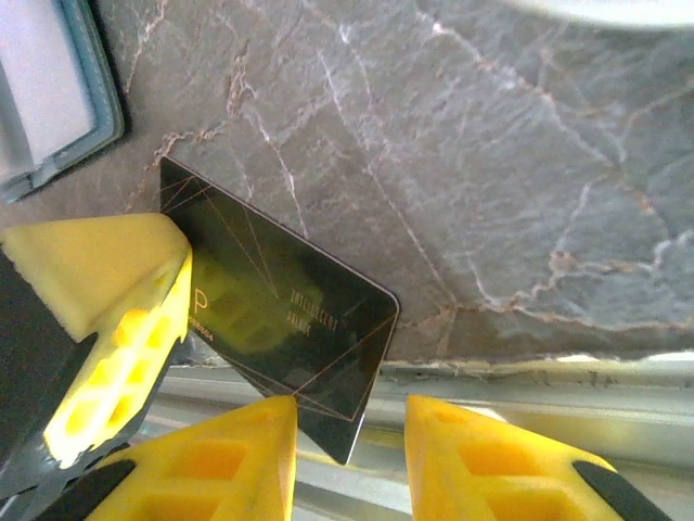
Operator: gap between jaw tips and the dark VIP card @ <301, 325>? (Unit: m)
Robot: 0.024 m
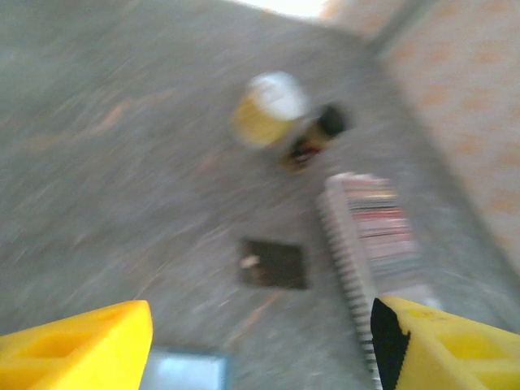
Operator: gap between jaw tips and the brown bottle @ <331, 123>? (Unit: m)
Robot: 0.298 m
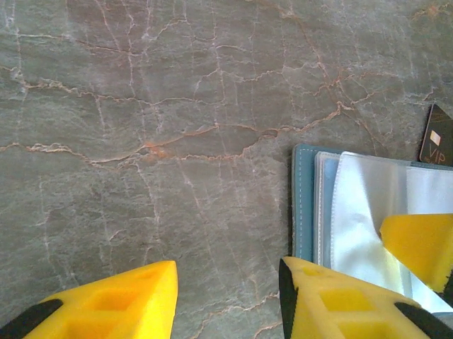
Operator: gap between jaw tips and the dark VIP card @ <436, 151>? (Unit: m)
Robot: 0.207 m
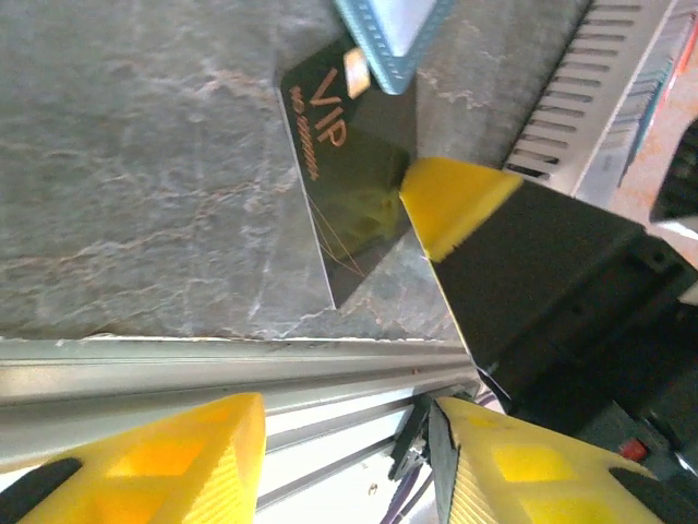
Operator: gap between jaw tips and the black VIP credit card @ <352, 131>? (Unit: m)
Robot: 0.075 m
